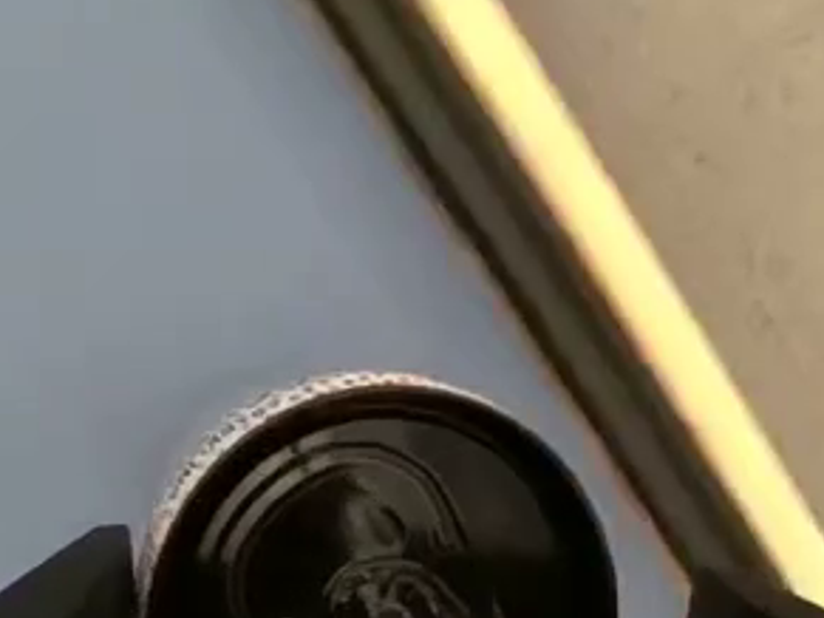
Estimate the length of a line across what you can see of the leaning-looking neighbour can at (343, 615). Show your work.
Real span: about 5.1 cm
Endpoints: (140, 615), (615, 615)
Span in the image = 615 - 140 = 475 px
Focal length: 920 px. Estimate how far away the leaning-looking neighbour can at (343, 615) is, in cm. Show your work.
Depth = focal length * real span / span in the image = 920 * 5.1 / 475 = 9.9 cm
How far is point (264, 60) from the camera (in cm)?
26.7
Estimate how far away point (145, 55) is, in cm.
26.1
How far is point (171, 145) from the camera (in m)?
0.263
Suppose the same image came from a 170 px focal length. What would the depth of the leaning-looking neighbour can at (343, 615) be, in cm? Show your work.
Depth = focal length * real span / span in the image = 170 * 5.1 / 475 = 1.8 cm
